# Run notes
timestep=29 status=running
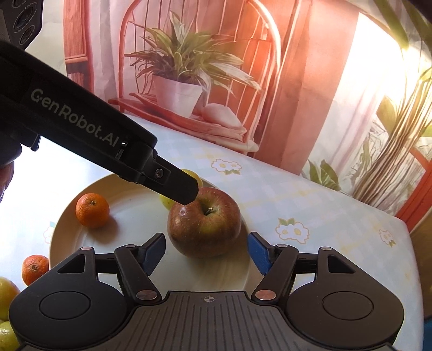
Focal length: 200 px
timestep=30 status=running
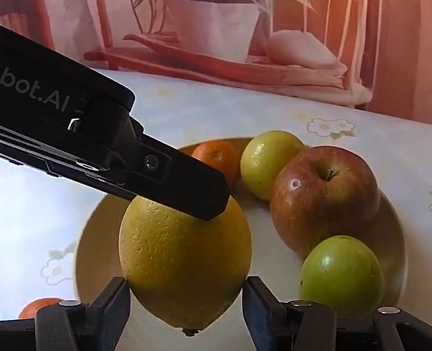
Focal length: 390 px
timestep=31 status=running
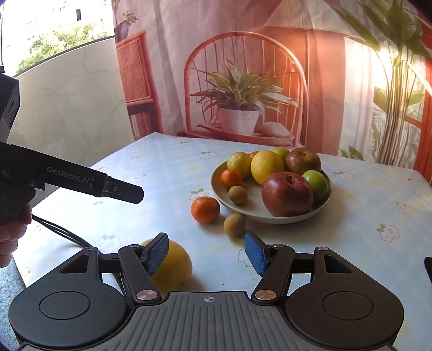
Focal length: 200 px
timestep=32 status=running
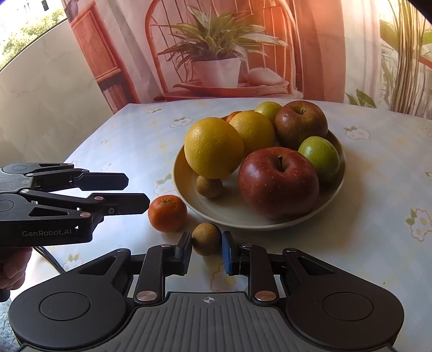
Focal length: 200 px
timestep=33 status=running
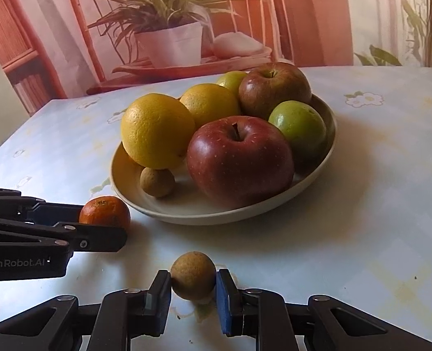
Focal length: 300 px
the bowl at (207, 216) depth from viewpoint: 183 mm
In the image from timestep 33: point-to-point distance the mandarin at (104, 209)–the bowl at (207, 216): 79 mm
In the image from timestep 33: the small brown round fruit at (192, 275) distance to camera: 131 mm
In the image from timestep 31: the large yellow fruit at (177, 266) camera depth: 169 mm
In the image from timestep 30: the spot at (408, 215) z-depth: 264 mm
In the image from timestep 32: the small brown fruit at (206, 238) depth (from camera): 138 mm
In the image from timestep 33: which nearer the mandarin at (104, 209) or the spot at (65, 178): the mandarin at (104, 209)
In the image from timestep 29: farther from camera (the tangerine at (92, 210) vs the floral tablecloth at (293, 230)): the floral tablecloth
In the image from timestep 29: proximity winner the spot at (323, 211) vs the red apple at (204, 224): the red apple at (204, 224)
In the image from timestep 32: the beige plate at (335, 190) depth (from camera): 156 mm
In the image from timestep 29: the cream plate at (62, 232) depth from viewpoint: 165 mm
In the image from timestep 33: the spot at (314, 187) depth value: 219 mm
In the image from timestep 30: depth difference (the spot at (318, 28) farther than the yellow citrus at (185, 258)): 322 mm
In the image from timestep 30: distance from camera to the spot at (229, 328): 206 mm
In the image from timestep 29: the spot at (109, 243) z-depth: 185 mm
